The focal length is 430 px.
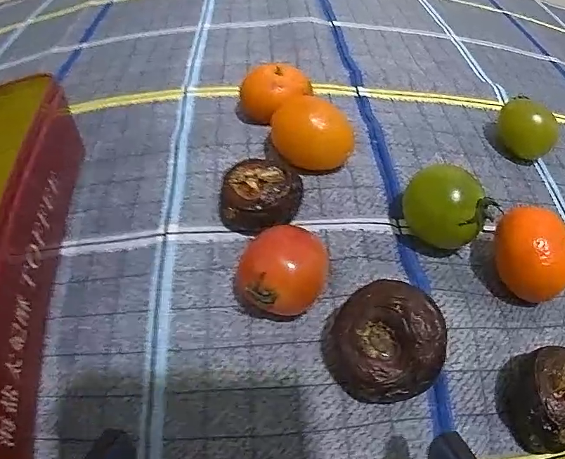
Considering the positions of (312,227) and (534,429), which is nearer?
(534,429)

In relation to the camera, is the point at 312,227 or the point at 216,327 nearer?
the point at 216,327

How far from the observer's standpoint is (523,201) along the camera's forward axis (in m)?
0.207

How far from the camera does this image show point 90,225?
0.627ft

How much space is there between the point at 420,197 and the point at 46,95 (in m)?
0.175

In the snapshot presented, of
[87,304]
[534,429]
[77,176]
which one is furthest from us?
[77,176]

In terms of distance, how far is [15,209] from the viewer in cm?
14.3

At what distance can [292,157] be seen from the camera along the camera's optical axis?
20.1 cm

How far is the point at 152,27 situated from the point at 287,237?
0.275 m

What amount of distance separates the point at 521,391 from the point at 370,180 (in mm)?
119

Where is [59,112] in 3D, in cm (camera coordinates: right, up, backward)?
(-10.9, 6.3, -19.0)

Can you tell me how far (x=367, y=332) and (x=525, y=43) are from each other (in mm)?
372

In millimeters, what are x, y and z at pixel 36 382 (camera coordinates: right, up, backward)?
(-96, -55, -140)

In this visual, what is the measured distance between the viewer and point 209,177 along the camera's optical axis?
0.209 metres

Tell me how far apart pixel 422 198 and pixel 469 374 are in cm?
7.1

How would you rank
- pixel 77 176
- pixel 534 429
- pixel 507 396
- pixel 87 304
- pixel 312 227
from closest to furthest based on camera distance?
pixel 534 429 < pixel 507 396 < pixel 87 304 < pixel 312 227 < pixel 77 176

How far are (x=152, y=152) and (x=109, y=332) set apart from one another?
105mm

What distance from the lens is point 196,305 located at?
0.540 feet

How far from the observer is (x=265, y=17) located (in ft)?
1.093

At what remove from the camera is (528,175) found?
22.1cm

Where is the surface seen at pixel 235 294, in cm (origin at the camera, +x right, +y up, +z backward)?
(-1.8, -2.5, -16.8)

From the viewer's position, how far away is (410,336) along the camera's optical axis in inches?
5.12

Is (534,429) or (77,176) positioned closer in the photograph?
(534,429)
